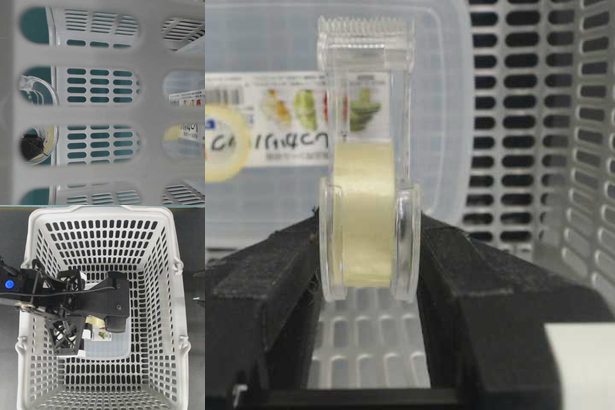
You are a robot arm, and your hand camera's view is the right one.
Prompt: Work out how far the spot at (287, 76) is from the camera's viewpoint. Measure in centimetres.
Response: 30.4 centimetres

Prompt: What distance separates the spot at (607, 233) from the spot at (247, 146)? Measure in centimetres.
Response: 23.1 centimetres

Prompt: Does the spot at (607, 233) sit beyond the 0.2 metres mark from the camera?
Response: Yes

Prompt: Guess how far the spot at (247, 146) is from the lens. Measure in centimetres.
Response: 29.9 centimetres

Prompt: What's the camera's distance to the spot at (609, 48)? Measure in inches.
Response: 13.6 inches

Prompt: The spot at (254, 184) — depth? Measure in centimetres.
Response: 31.7 centimetres

